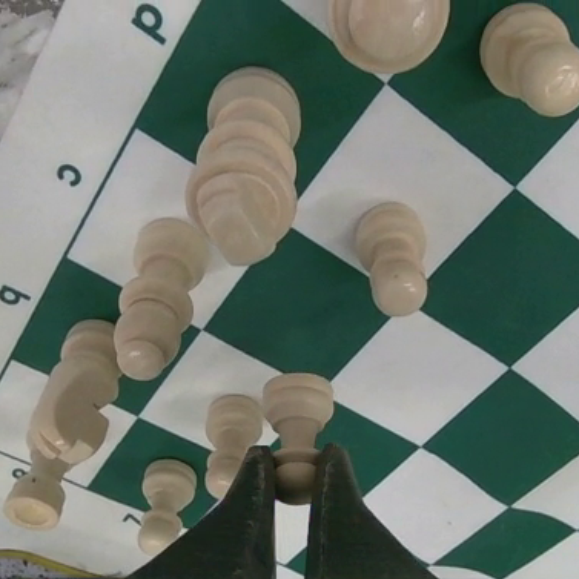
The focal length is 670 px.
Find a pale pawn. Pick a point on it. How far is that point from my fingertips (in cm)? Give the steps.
Where the fingertips would meet: at (302, 460), depth ~ 14.9 cm
Pale pawn: at (172, 252), depth ~ 14.5 cm
Forward = object depth - fingertip depth = 14.5 - 14.9 = -0.4 cm
Right of the fingertips ~ -2.8 cm
Down from the fingertips ~ -4.6 cm
Total distance = sqrt(forward**2 + right**2 + down**2) = sqrt((-0.4)**2 + (-2.8)**2 + (-4.6)**2) = 5.4 cm
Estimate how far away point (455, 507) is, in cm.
21.7
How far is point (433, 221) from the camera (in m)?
0.152
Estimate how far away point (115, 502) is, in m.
0.212
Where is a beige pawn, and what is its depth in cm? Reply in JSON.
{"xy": [533, 62], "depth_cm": 10.9}
